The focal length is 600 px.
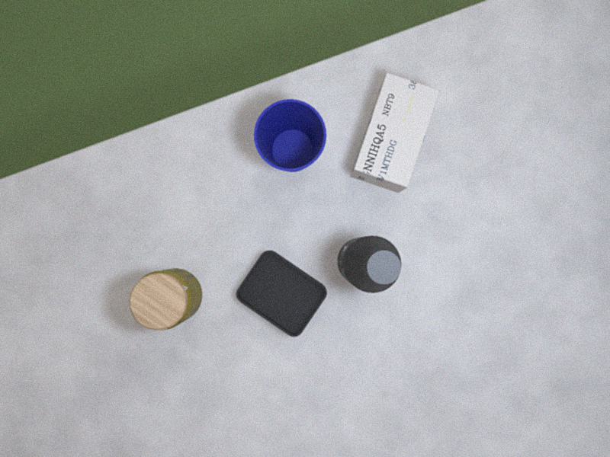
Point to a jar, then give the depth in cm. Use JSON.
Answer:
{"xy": [165, 298], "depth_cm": 66.2}

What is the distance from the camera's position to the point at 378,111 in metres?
0.695

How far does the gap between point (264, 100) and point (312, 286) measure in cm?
24.4

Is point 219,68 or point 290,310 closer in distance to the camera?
point 290,310

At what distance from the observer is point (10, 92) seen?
1408 millimetres

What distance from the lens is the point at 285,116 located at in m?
0.710

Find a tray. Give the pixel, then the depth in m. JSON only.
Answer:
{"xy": [281, 293], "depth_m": 0.759}

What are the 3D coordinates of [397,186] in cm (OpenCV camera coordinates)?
(10.9, -5.0, 70.8)

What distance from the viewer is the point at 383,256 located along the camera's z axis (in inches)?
20.96

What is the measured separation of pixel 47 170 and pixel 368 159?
40.9cm

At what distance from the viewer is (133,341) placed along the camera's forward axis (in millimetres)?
761

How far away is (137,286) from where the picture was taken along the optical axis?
0.663 metres

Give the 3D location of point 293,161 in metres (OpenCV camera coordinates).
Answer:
(-0.014, -0.086, 0.763)

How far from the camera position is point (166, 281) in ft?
2.175

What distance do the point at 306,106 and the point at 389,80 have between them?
107 millimetres

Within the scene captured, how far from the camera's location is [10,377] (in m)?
0.760

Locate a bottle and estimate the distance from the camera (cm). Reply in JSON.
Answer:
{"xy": [370, 263], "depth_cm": 53.2}

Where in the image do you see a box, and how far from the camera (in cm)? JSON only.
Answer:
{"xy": [395, 133], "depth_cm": 69.4}

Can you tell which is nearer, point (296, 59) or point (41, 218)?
point (41, 218)

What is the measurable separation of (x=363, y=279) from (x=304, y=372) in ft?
0.720

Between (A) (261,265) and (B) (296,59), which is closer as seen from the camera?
(A) (261,265)
